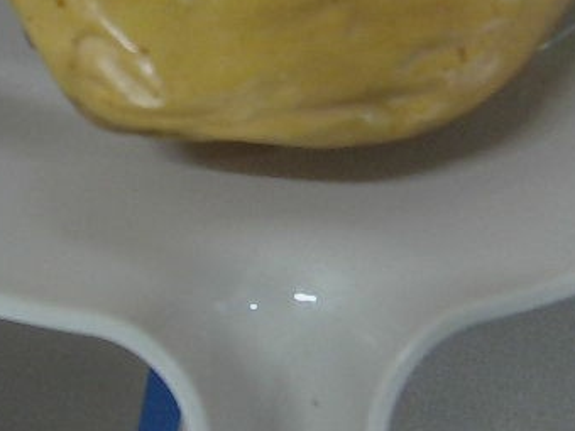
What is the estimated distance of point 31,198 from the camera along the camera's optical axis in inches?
5.45

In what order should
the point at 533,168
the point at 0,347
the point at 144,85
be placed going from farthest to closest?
the point at 0,347 → the point at 533,168 → the point at 144,85

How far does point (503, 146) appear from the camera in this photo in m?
0.154

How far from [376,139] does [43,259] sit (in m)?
0.058

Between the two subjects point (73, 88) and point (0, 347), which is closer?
point (73, 88)

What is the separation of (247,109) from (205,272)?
3.0cm

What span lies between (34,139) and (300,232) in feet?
0.183

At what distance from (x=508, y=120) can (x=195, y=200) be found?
64 mm

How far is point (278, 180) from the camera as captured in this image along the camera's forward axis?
14.9 centimetres

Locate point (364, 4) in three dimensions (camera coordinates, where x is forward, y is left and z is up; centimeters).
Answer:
(11.8, -1.1, 3.2)

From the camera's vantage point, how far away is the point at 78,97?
12.4cm

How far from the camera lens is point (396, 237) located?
0.458 feet

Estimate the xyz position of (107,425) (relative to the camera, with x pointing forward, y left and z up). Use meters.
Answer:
(0.195, 0.045, -0.052)

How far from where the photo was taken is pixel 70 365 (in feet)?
0.614

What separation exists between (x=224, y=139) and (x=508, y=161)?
0.184 ft

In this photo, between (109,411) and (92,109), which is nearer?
(92,109)

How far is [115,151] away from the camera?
0.496 feet

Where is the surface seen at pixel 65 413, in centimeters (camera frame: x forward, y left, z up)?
(19.2, 5.5, -4.9)

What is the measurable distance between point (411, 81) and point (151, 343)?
5.8 centimetres

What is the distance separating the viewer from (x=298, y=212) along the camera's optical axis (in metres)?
0.143

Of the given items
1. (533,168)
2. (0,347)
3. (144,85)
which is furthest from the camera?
(0,347)

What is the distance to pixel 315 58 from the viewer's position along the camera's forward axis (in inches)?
4.70

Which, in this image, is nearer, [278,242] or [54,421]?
[278,242]
